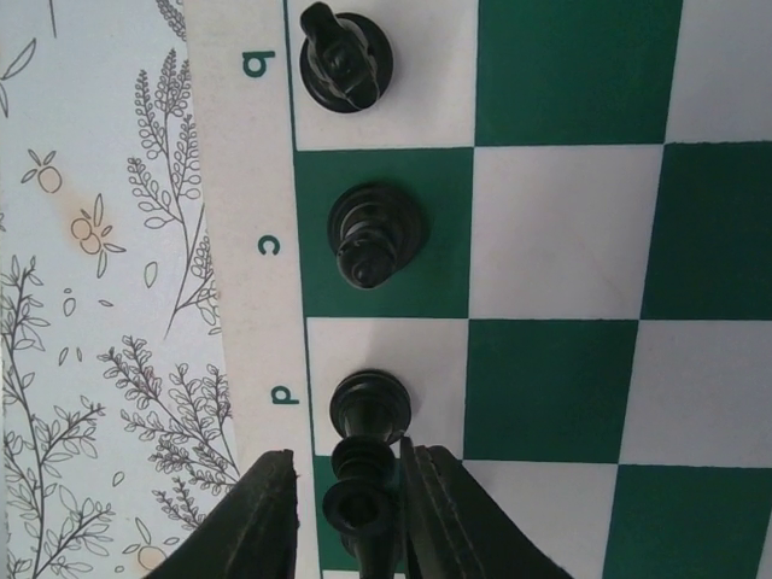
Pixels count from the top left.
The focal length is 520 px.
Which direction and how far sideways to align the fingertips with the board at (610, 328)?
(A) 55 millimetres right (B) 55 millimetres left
A
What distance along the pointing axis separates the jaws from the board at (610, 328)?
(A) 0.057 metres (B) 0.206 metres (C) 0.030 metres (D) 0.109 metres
C
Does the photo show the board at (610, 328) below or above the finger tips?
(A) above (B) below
A
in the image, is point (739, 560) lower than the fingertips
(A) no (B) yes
B
